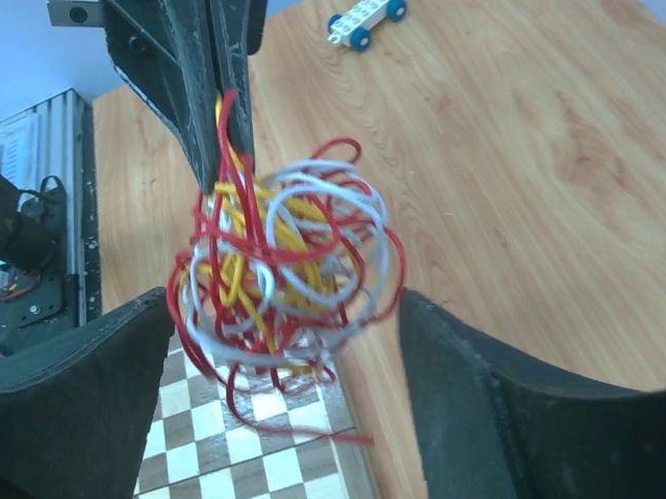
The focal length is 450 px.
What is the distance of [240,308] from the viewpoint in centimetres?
12.0

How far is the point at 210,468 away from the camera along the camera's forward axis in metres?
0.388

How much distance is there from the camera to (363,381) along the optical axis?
1.367ft

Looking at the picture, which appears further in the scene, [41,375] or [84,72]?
[84,72]

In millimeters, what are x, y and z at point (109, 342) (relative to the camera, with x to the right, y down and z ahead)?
(-50, 21, 96)

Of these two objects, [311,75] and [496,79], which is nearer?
[496,79]

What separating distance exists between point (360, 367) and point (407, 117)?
293mm

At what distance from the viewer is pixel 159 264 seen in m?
0.524

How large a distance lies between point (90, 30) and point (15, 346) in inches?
18.59

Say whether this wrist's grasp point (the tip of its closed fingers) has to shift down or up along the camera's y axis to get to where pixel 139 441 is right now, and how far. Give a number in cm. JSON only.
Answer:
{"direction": "down", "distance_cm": 3.5}

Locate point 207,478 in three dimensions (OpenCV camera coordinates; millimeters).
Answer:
(-111, 202, 385)

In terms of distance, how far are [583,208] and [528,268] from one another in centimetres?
8.1

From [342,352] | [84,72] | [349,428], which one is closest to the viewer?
[349,428]

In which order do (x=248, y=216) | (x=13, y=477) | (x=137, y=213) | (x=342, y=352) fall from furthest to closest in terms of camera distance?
(x=137, y=213), (x=342, y=352), (x=248, y=216), (x=13, y=477)

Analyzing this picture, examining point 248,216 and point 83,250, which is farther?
point 83,250

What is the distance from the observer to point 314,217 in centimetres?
13.1

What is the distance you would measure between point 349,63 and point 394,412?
434 millimetres

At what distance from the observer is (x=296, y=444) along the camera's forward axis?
1.253 ft

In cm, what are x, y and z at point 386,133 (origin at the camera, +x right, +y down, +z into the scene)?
(6.1, -13.6, 52.8)

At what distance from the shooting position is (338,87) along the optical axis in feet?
1.890

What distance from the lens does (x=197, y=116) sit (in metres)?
0.122

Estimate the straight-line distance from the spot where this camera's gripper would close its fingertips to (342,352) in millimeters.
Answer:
295

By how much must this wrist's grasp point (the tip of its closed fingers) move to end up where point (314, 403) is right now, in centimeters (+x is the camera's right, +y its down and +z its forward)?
(0.1, 11.9, 24.4)

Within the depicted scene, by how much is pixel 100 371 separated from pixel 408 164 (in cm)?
44.9

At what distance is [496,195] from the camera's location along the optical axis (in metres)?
0.464

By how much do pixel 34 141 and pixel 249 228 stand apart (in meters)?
0.736

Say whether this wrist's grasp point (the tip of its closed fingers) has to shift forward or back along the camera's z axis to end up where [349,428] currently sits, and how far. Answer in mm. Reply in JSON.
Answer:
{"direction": "forward", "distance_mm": 230}
